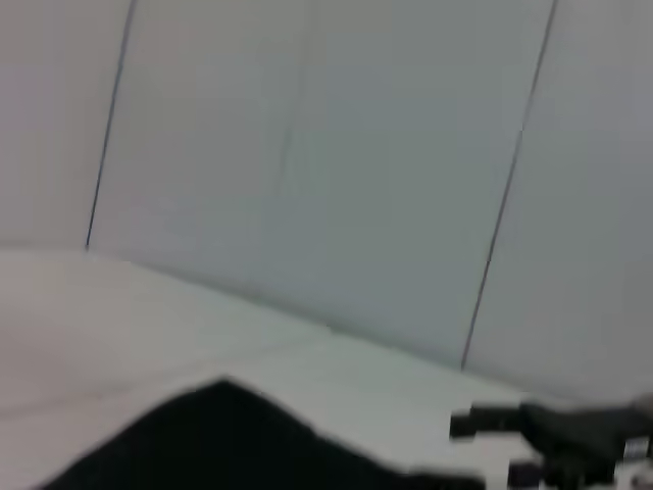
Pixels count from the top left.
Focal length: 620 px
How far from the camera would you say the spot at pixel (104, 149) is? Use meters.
1.140 meters.
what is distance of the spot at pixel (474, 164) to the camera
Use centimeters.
88.1 centimeters.
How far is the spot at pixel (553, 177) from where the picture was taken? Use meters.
0.836 meters.
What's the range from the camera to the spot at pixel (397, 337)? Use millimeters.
935 millimeters.
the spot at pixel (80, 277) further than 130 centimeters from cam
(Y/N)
N.
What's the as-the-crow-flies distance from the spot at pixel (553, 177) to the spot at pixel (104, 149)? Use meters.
0.771 meters.
